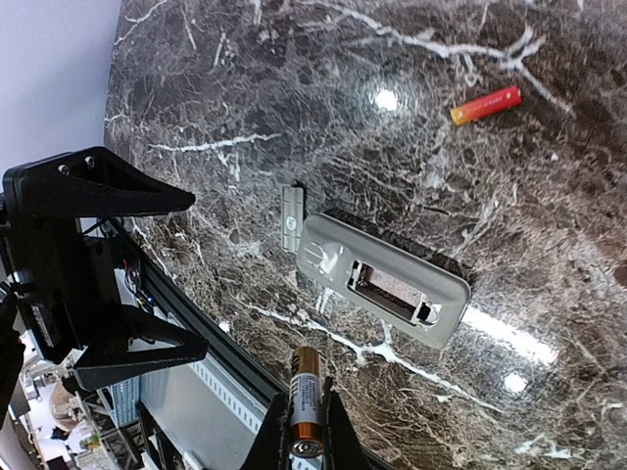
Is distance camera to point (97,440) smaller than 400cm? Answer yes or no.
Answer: yes
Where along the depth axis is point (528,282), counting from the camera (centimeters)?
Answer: 16.7cm
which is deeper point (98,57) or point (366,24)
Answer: point (98,57)
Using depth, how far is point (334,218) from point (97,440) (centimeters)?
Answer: 338.9cm
